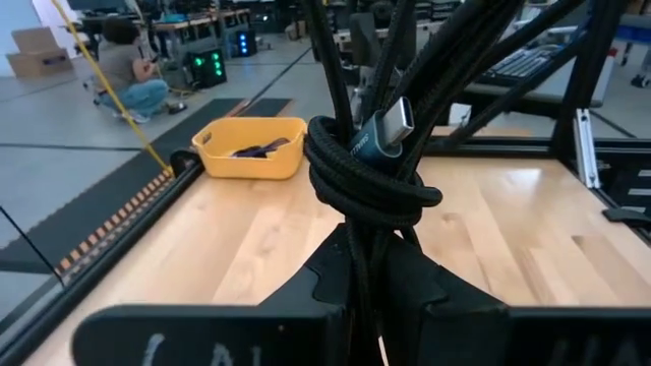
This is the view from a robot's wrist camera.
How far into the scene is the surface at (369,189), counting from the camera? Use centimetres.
Roughly 8.1 cm
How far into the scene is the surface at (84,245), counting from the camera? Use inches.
Roughly 69.3 in
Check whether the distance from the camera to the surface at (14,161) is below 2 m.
No
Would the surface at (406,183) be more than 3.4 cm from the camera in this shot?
Yes
